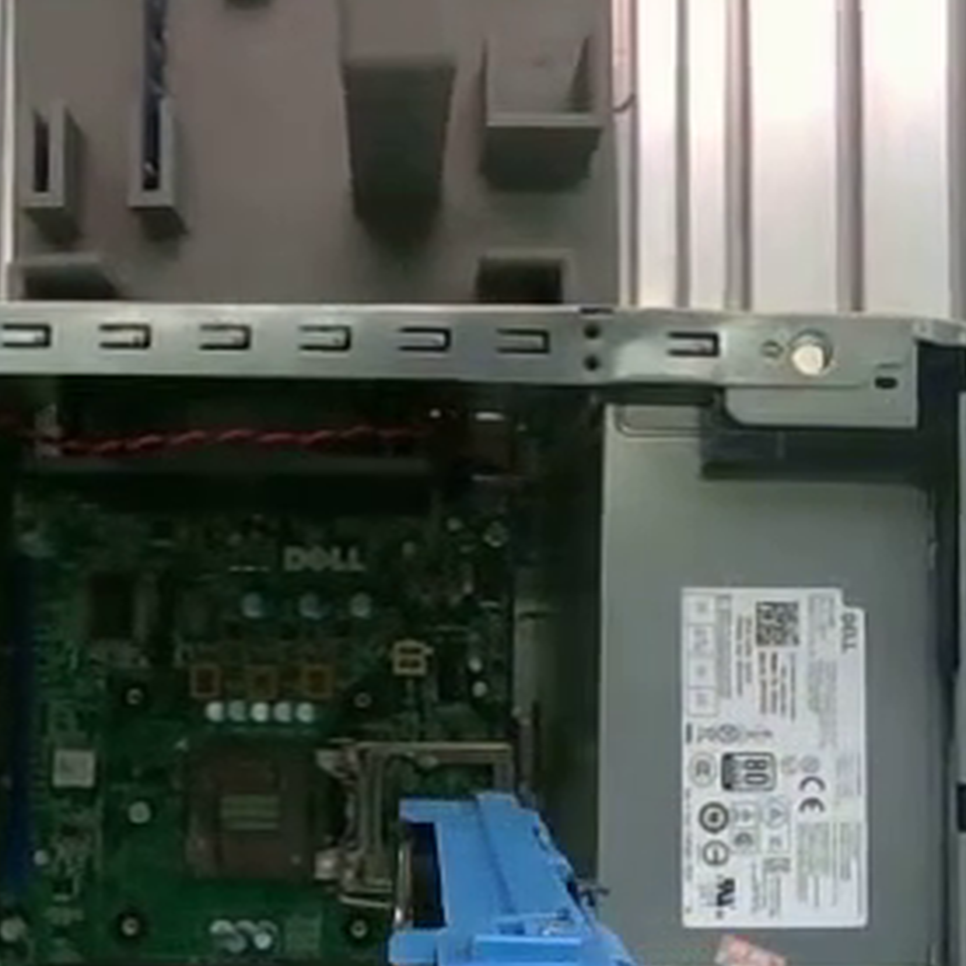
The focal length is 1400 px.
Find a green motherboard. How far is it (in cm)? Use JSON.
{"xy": [113, 708], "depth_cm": 45.6}
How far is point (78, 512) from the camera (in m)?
0.458
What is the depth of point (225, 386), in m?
0.314
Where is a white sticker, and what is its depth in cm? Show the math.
Location: (771, 656)
Edges: (775, 589), (775, 925)
Apparent size = 925 - 589 = 336 px
Real size ≈ 7.7 cm
Distance = focal length · real size / apparent size = 1400 · 7.7 / 336 = 32.1 cm
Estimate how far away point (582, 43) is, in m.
0.476
